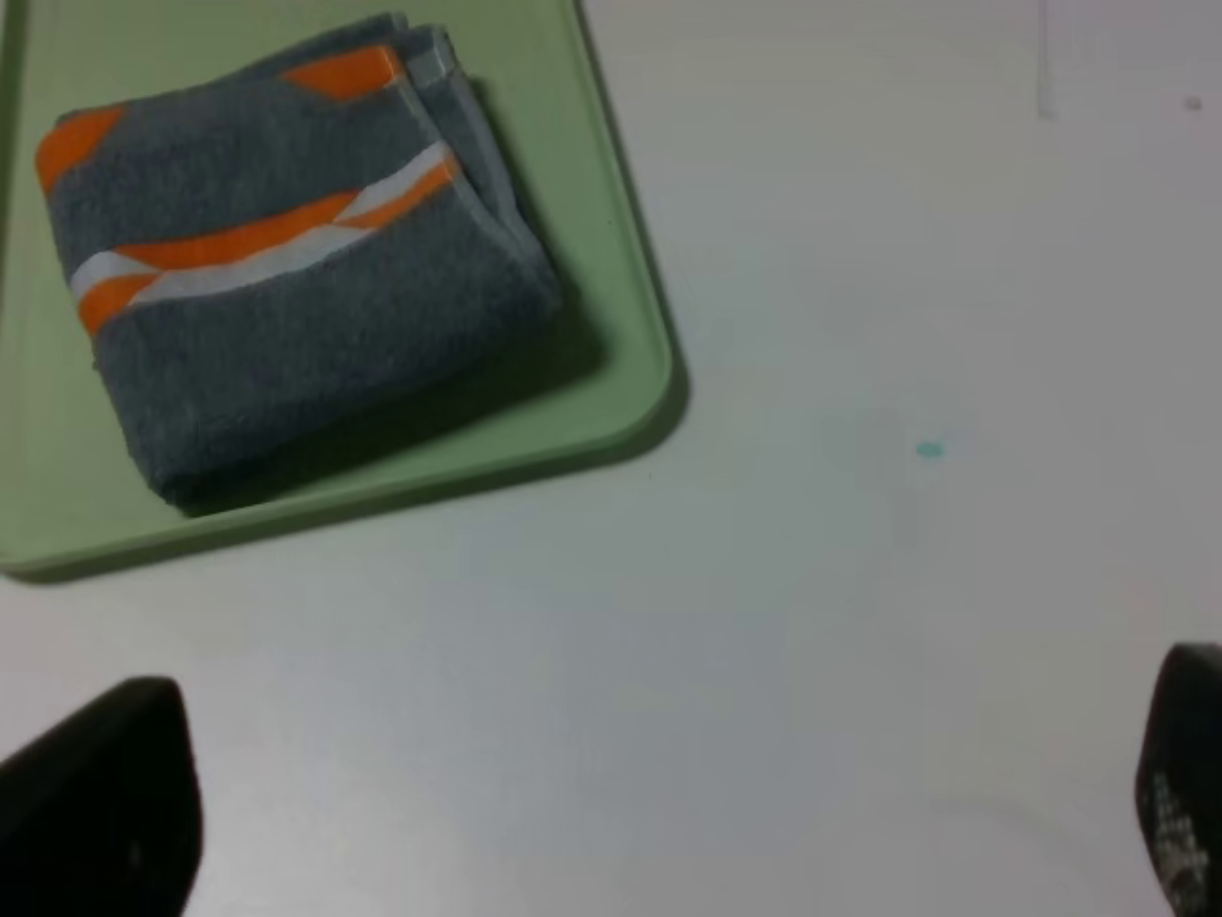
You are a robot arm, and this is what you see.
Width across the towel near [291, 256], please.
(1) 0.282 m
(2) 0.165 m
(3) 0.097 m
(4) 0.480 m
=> 2
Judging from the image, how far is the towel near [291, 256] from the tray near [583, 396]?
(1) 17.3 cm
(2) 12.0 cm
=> 2
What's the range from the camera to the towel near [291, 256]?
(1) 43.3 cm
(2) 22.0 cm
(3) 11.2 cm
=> 1
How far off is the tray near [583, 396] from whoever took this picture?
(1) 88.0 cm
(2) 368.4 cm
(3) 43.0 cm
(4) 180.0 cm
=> 3
